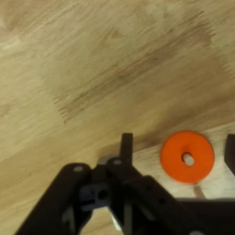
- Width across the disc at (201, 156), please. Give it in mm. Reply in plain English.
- The physical width of the disc at (201, 156) comes out to 40 millimetres.
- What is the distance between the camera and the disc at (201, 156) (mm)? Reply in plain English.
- In this image, the depth of the disc at (201, 156) is roughly 179 millimetres.
